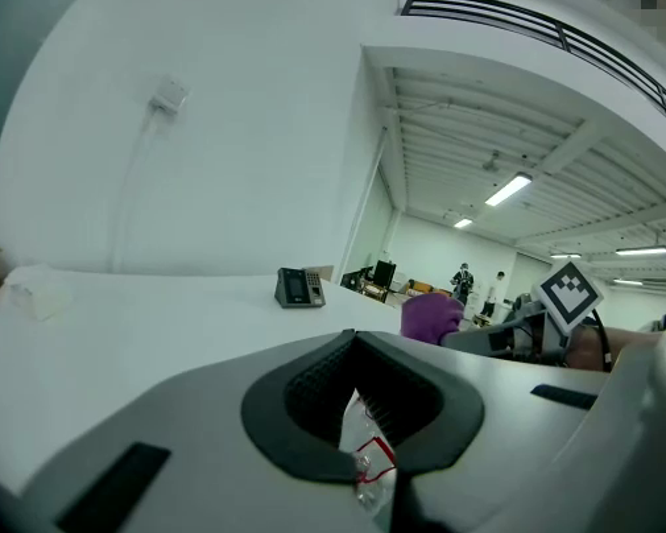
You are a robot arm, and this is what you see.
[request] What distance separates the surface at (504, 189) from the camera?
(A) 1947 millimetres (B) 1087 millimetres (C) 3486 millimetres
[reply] A
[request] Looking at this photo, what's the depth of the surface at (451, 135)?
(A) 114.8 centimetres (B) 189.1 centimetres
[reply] B
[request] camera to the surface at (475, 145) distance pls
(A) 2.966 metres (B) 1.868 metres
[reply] B
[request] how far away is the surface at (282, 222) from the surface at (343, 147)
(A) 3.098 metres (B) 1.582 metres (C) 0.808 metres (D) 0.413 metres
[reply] C
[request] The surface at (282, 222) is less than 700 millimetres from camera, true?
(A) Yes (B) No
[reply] B
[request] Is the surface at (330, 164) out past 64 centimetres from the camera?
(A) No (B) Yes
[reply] B
